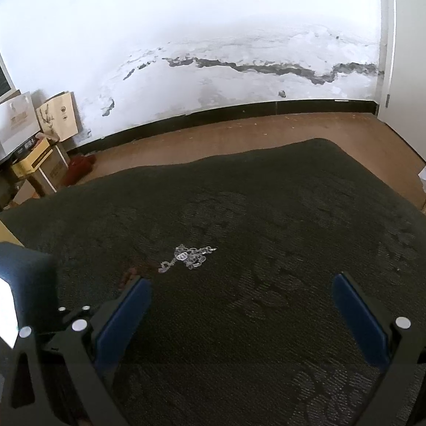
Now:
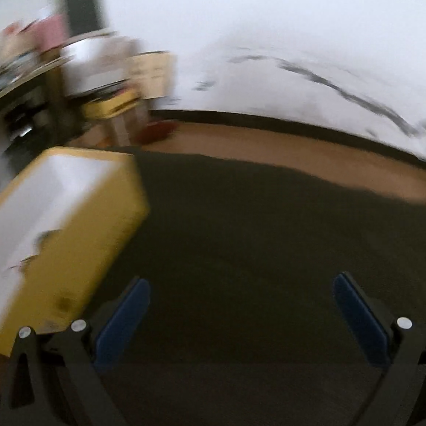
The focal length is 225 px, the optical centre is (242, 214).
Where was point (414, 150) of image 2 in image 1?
[332, 96]
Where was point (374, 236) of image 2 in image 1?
[207, 204]
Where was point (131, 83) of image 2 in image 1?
[45, 132]
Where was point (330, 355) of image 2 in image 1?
[142, 351]
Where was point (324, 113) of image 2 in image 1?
[226, 93]
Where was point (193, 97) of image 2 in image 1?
[101, 124]
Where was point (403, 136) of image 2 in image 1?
[315, 85]
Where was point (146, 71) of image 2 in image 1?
[54, 116]
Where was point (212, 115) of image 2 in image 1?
[124, 135]
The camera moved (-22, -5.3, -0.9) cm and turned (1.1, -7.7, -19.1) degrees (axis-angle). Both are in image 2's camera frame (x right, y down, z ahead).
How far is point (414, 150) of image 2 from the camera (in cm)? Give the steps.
In image 1: (332, 96)
Lens distortion: too large to triangulate
Estimated depth: about 126.0 cm
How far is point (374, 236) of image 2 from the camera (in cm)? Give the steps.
In image 1: (207, 204)
Lens distortion: too large to triangulate
Estimated depth: about 32.5 cm
